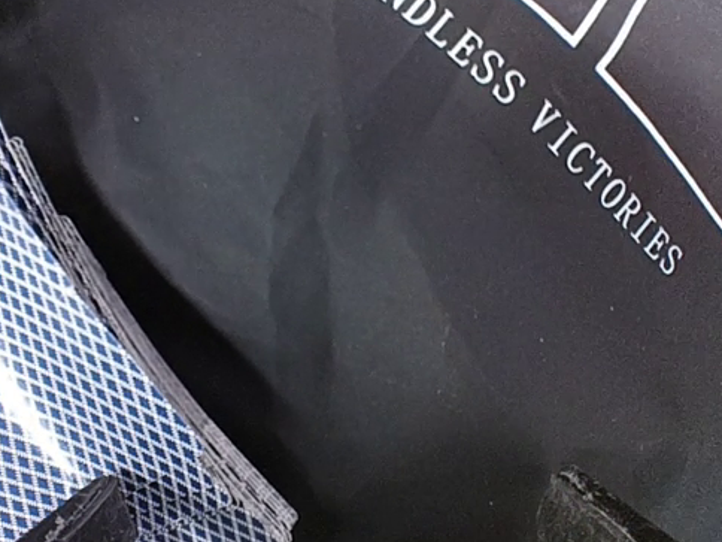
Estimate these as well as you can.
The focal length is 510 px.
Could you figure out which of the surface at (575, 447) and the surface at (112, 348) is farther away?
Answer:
I'd go with the surface at (575, 447).
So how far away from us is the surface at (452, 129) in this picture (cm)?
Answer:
Roughly 10.2 cm from the viewpoint.
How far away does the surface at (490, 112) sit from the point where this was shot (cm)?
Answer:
It's roughly 10.2 cm from the lens.
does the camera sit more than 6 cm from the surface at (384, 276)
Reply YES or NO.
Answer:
YES.
